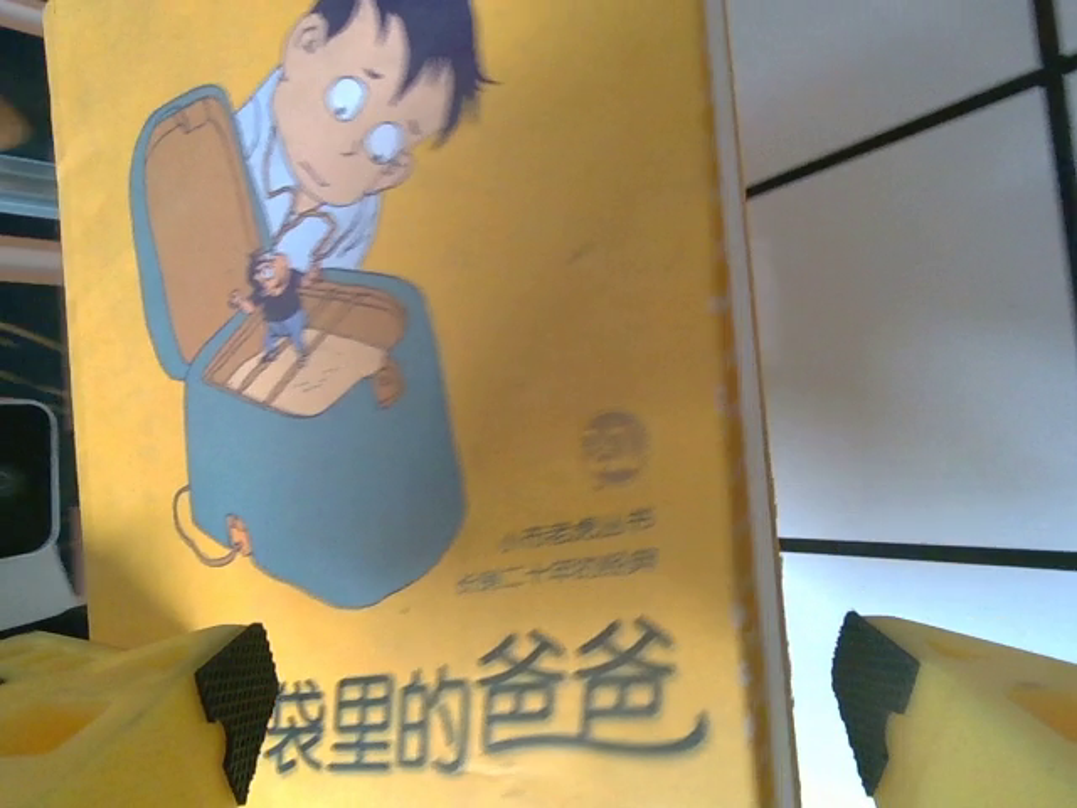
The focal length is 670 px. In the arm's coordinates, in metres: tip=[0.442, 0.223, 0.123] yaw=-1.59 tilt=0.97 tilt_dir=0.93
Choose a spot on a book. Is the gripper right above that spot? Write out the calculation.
Book: pixel (409, 287)
Spot straight below the gripper: (552, 656)
Offset right in the image ≈ -0.016 m
Offset up in the image ≈ 0.054 m
Image right, in the arm's axes = (cos(yaw), sin(yaw)) = (cos(-1.59), sin(-1.59)) = (-0.019, -1.000)
Image up, in the arm's axes = (-sin(yaw), cos(yaw)) = (1.000, -0.019)
Move = offset right × image right + offset up × image up = -0.016 × (-0.019, -1.000) + 0.054 × (1.000, -0.019) = (0.054, 0.015) m
Target = tip + move = (0.442, 0.223) + (0.054, 0.015) = (0.496, 0.238) m
Distance to move = √(0.054² + 0.015²) = 0.056 m
Lined up (within 0.02 m)? 0.056 ≥ 0.02, so no
